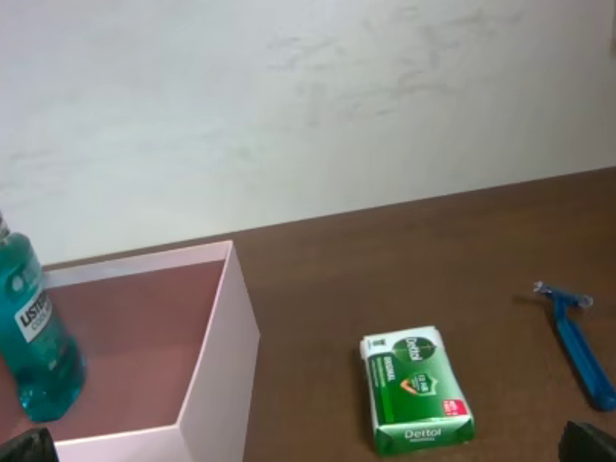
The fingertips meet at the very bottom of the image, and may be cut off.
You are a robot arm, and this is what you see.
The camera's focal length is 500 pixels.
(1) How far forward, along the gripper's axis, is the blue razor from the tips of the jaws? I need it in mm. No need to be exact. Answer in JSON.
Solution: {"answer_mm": 166}
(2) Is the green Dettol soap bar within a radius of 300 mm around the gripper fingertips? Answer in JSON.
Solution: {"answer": true}
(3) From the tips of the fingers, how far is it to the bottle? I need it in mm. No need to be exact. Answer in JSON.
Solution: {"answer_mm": 308}
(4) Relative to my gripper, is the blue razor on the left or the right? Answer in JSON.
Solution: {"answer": "right"}
